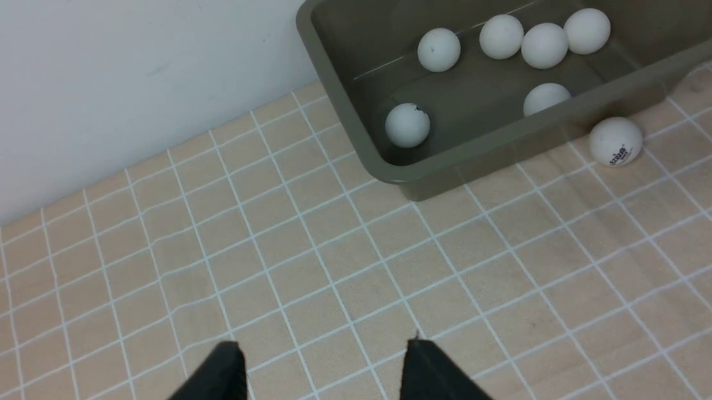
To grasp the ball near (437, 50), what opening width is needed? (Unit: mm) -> 39mm
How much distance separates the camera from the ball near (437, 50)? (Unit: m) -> 0.546m
